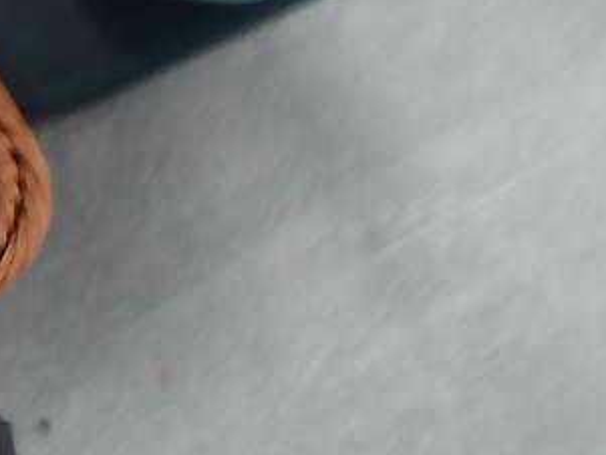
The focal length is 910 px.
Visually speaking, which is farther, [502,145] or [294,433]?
[502,145]

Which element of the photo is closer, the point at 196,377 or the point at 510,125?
the point at 196,377

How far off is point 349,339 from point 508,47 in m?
0.141

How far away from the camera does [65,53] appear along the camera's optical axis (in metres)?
0.352

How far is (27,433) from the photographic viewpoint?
0.326 metres

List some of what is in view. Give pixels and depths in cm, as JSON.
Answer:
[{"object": "desk", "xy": [460, 296], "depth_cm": 35.4}]

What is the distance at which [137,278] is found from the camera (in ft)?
1.120

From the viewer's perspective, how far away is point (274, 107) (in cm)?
36.2

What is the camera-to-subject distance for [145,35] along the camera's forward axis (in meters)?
0.359

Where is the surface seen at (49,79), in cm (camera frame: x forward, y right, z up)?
(34.9, -9.5, 5.6)

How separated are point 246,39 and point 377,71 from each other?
0.178 feet

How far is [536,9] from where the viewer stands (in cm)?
38.5

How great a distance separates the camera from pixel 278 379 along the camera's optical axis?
0.340 metres

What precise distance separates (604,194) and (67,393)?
224mm

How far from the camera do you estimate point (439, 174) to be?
364mm

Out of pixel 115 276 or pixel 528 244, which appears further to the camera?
pixel 528 244

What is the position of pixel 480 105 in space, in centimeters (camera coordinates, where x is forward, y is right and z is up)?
(37.2, 7.3, 5.0)

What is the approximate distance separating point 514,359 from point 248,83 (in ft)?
0.494
